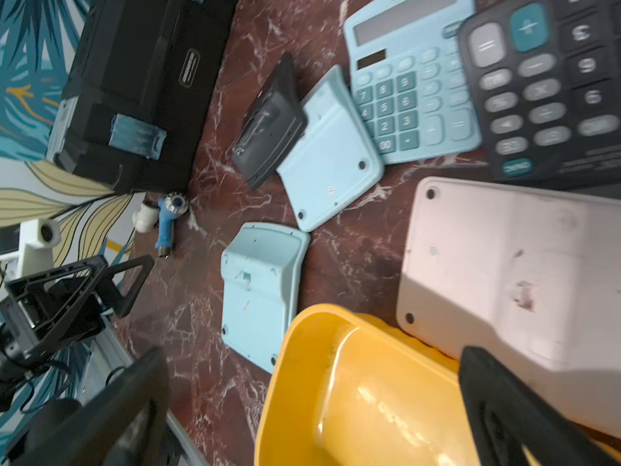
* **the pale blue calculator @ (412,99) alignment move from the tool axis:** Right: 9 cm; up: 3 cm
